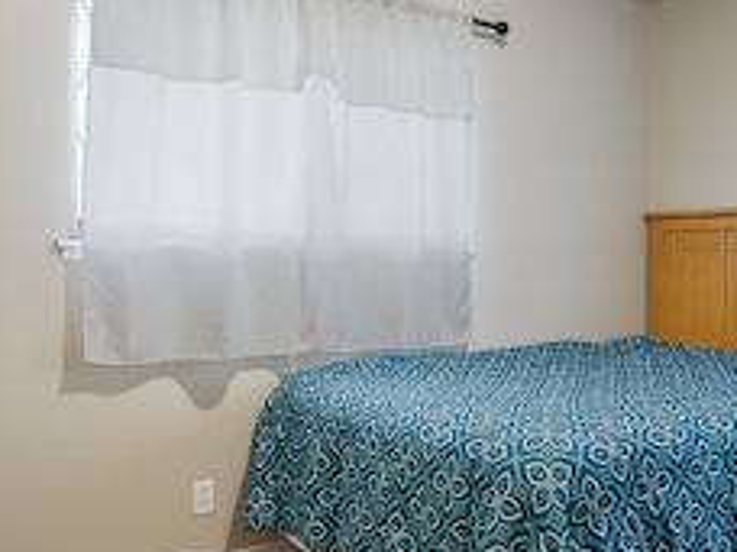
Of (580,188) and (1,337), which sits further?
(580,188)

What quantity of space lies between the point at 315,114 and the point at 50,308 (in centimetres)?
109

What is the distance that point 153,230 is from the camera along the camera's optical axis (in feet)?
9.28

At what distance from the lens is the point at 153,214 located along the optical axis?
283 cm

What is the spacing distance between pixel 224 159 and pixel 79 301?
0.65 metres

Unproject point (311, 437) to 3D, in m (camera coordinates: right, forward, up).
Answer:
(-0.15, 2.63, -0.50)

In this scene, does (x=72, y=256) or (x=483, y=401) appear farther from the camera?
(x=72, y=256)

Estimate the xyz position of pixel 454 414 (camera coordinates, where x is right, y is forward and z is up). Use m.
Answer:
(0.23, 2.12, -0.36)

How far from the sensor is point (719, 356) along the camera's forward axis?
10.6ft

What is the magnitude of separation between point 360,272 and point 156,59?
1003mm

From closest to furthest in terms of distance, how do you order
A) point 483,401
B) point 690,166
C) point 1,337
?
point 483,401 < point 1,337 < point 690,166

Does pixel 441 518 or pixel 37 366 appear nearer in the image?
pixel 441 518

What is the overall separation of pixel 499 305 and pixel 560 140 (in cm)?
85

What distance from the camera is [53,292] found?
2.82 meters

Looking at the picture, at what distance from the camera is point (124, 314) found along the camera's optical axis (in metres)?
2.79

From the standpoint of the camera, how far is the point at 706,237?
3761 millimetres

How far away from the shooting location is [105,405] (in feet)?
9.43

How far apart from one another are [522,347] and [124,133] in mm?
1809

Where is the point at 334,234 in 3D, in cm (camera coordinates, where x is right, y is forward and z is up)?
(-10, 311, 15)

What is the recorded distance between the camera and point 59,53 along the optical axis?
2.81 metres

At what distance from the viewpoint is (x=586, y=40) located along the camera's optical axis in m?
3.90

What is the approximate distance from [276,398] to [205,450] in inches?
11.9

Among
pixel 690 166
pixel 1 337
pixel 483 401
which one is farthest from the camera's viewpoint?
pixel 690 166
